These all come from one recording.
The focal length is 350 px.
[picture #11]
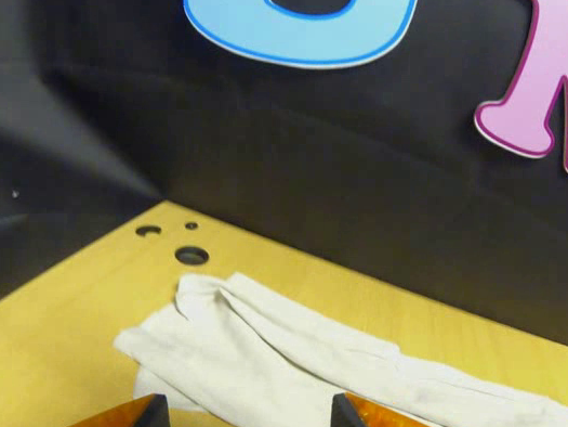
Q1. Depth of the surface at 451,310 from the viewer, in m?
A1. approx. 0.557 m

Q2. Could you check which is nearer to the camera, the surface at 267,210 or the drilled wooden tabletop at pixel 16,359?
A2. the drilled wooden tabletop at pixel 16,359

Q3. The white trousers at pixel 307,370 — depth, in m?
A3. approx. 0.359 m

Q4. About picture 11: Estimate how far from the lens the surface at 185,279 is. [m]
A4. approx. 0.430 m

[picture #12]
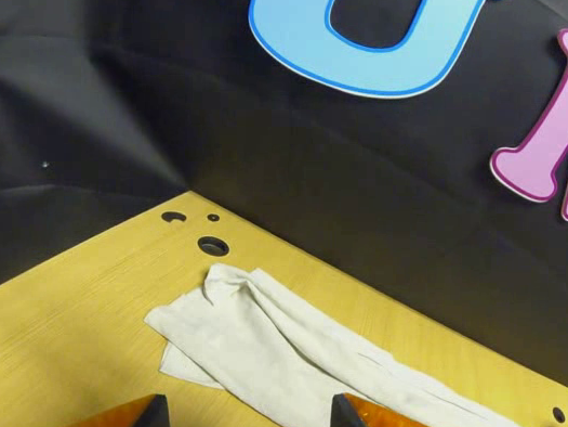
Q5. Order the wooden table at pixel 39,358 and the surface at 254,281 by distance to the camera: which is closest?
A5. the wooden table at pixel 39,358

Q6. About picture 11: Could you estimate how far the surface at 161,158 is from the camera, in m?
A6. approx. 0.584 m

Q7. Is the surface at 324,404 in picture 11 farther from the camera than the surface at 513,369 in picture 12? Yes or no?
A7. no

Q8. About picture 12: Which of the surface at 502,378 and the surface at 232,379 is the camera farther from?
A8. the surface at 502,378

